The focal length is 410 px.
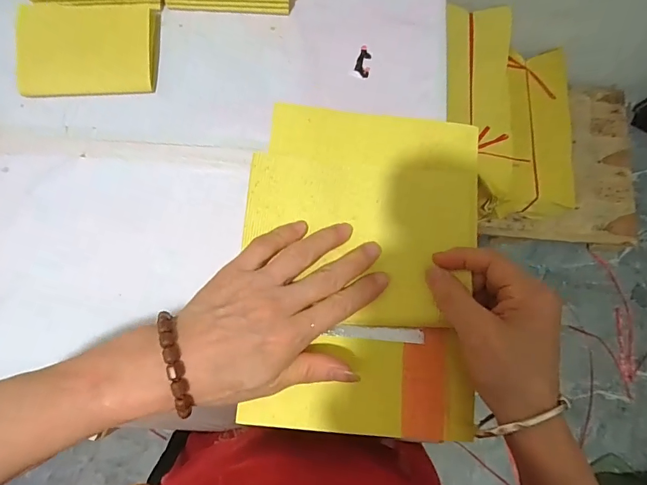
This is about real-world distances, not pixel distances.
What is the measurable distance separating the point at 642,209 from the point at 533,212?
502 mm

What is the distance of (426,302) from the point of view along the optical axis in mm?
280

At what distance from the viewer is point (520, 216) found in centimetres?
130.1

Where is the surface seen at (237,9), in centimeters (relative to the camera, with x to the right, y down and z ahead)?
(-11.4, -30.9, 54.9)

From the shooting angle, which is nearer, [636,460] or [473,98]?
[473,98]

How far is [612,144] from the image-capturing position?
1393 mm

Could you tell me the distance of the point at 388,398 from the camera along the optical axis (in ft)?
0.894

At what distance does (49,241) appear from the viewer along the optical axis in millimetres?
500

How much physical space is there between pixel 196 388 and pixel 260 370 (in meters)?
0.037

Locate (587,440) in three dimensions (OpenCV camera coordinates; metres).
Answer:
(0.845, 0.632, 1.328)

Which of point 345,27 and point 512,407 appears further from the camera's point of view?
point 345,27

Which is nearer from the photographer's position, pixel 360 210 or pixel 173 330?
pixel 173 330

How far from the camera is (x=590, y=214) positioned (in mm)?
1354

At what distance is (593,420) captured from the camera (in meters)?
1.330

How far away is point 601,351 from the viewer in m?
1.369

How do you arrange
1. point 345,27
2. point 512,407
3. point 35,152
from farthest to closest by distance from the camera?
point 345,27, point 35,152, point 512,407

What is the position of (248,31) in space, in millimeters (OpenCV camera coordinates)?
(-100, -281, 553)

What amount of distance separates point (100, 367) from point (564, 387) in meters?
1.494

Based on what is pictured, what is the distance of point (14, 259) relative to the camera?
1.599 ft

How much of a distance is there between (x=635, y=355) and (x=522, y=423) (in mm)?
1472

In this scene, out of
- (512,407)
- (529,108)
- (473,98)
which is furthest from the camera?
(529,108)

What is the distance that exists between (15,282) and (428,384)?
47.9 centimetres

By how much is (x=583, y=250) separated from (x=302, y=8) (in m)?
1.298
